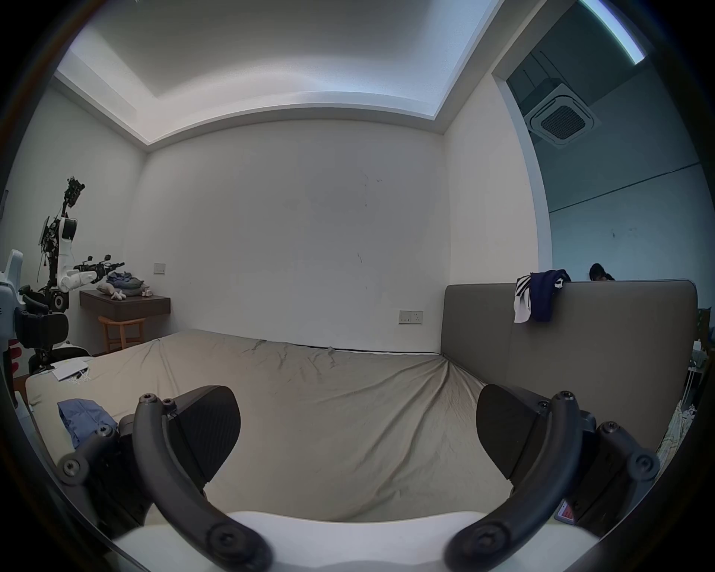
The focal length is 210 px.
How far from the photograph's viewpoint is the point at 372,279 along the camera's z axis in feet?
4.797

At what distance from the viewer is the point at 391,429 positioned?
567 mm

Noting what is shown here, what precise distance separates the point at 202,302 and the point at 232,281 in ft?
1.151

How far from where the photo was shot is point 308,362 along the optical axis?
1.126 metres

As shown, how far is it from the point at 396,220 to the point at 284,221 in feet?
2.667

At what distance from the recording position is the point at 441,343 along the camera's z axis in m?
1.421

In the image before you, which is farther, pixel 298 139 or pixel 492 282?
pixel 298 139

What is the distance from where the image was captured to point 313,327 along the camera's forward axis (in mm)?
1439

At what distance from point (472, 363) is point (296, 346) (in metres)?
1.116

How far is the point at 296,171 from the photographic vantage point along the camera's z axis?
4.675 feet

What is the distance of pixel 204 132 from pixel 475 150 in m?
2.376

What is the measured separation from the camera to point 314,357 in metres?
1.208

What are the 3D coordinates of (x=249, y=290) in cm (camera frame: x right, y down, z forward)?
(-78.6, 2.9, 141.1)

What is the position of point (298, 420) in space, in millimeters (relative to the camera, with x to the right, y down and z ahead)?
(-194, 436, 582)

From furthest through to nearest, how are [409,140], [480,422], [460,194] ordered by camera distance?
[409,140]
[460,194]
[480,422]

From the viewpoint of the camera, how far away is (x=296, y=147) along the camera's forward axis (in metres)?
1.421

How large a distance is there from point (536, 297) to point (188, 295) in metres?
2.148

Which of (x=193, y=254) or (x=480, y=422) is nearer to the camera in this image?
(x=480, y=422)

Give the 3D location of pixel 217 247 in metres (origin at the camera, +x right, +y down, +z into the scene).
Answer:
(-1.086, -0.304, 1.392)

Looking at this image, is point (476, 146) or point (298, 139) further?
point (298, 139)

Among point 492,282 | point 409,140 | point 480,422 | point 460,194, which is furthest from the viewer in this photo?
point 409,140

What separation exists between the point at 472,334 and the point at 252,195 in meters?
1.779

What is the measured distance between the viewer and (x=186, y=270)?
137.3 cm
